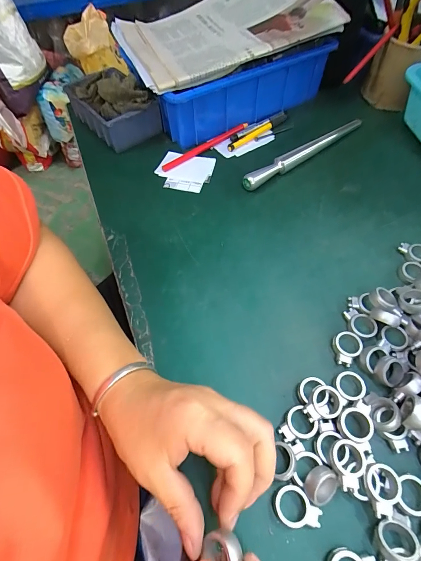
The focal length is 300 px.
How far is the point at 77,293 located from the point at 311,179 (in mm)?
342

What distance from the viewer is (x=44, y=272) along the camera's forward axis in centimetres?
25.5

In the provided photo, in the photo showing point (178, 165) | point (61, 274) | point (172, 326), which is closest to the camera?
point (61, 274)

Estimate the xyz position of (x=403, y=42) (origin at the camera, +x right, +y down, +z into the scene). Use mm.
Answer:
(279, -344, 432)

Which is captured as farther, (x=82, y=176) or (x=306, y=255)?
(x=82, y=176)

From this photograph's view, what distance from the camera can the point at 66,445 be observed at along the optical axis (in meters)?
0.196

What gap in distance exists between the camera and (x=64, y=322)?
243mm

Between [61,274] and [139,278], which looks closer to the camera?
[61,274]

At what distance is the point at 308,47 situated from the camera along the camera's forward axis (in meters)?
0.428

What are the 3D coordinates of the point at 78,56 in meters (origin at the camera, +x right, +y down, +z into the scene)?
(-0.735, -1.244, 1.664)

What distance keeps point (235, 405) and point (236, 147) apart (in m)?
0.394

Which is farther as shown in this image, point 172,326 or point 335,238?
point 335,238

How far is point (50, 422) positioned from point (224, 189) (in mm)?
339

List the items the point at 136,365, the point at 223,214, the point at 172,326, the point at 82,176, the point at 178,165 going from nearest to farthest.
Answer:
the point at 136,365
the point at 172,326
the point at 223,214
the point at 178,165
the point at 82,176

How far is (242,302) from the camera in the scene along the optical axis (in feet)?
1.067

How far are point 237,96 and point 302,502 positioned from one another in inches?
19.14

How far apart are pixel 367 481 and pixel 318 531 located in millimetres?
53

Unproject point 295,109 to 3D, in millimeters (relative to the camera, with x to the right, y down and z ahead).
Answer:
(143, -287, 501)

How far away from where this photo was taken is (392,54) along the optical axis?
1.453ft

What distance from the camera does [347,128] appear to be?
0.470 meters

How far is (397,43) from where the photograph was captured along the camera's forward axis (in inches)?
17.04

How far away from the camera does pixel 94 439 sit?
0.805 feet

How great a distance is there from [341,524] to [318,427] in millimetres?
67
